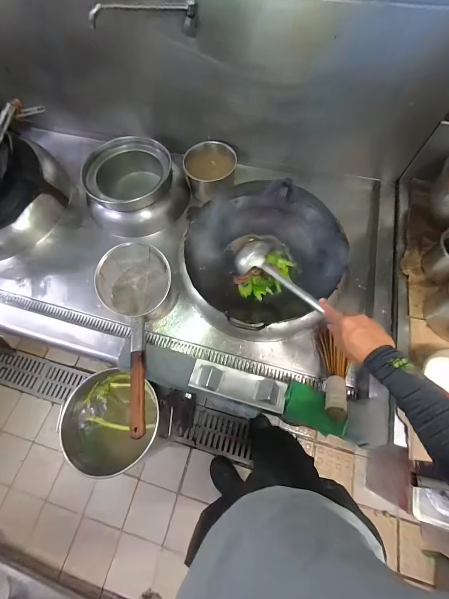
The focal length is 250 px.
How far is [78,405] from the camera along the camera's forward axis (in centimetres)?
83.8

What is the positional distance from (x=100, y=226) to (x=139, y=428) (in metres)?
0.729

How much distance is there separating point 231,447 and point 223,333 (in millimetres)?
809

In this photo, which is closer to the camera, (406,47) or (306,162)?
(406,47)

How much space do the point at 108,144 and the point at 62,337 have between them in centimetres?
72.0

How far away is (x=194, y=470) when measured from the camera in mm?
1249

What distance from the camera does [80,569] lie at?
3.638 feet

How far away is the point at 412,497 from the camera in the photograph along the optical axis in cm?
90.2

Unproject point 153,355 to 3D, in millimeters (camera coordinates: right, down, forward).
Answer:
(-217, 170, 765)

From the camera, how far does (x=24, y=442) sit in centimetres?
133.8

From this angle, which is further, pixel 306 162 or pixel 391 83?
pixel 306 162

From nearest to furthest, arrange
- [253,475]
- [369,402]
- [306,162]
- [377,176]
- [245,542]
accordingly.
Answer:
[245,542], [369,402], [377,176], [306,162], [253,475]

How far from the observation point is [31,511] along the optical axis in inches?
47.27

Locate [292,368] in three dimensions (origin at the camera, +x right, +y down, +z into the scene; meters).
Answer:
(0.201, 0.204, 0.746)

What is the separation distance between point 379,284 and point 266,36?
881mm

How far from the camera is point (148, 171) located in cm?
95.2

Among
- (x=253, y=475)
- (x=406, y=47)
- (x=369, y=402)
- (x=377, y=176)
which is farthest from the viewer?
(x=253, y=475)

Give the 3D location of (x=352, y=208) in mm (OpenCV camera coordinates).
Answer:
(516, -364, 1009)

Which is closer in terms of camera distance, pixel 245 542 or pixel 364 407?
pixel 245 542

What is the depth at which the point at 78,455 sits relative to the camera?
0.793 meters

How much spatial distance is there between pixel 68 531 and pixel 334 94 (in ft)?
7.090

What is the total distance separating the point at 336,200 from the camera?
1.063 meters

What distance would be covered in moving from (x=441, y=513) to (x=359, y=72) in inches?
57.88
